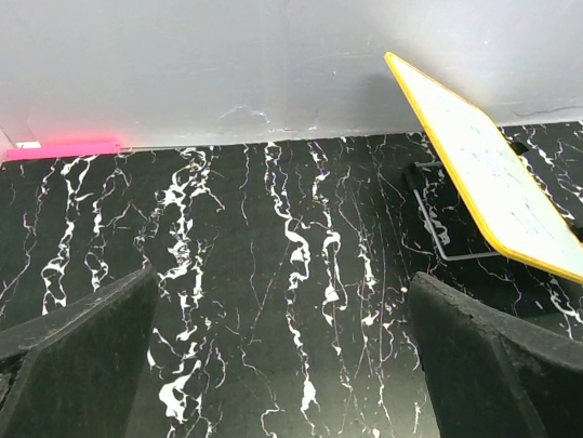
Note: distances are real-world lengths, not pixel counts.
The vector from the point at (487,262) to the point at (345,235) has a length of 6 in.
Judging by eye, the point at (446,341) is 5 in from the camera.
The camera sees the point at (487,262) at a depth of 19 in.
